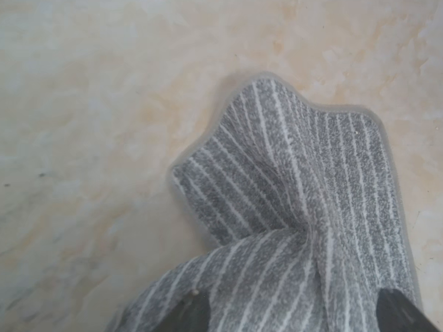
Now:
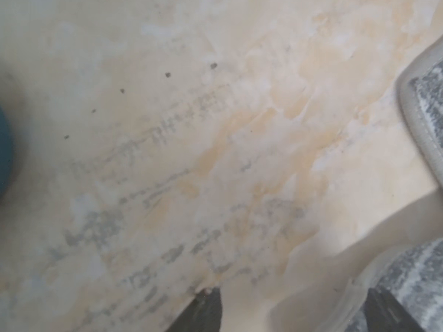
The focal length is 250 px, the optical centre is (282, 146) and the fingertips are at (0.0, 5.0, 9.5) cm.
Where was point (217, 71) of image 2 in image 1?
[43, 178]
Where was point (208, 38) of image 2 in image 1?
[39, 158]
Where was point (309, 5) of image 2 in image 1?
[112, 130]
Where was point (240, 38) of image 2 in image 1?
[62, 155]
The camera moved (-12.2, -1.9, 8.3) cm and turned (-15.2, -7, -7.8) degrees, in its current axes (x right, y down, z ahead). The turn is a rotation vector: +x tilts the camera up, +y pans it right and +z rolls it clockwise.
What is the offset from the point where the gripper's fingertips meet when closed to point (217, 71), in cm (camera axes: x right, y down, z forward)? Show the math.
Same point in image 1: (43, 178)
Lens distortion: small
Corrected for the turn = (43, 178) rotated by (15.2, 7, 7.8) degrees = (95, 83)
Parallax in x = 95 − 217 = -122 px
Pixels from centre = 95 − 282 = -187 px
Depth = (focal length × move right − pixels from centre × move ahead) ÷ parallax = (250 × (-12.2) − (-187) × 8.3) ÷ (-122) = (-3050 − (-1552.1)) ÷ (-122) = -1497.9 ÷ (-122) = 12.3 cm
Right of the camera ≈ -3.2 cm
Down from the camera ≈ -3.5 cm
Offset = (right, down, depth) − fingertips = (-3.2, -3.5, 12.3) − (0.0, 5.0, 9.5) = (-3.2, -8.5, 2.8) cm
Between the fingers? no
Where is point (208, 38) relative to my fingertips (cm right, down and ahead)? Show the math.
Same point in image 1: (39, 158)
Lens distortion: small
Corrected for the turn = (39, 158) rotated by (15.2, 7, 7.8) degrees = (90, 64)
Parallax in x = 90 − 208 = -118 px
Pixels from centre = 90 − 282 = -192 px
Depth = (focal length × move right − pixels from centre × move ahead) ÷ parallax = (250 × (-12.2) − (-192) × 8.3) ÷ (-118) = (-3050 − (-1593.6)) ÷ (-118) = -1456.4 ÷ (-118) = 12.3 cm
Right of the camera ≈ -3.7 cm
Down from the camera ≈ -5.1 cm
Offset = (right, down, depth) − fingertips = (-3.7, -5.1, 12.3) − (0.0, 5.0, 9.5) = (-3.7, -10.1, 2.8) cm
Between the fingers? no
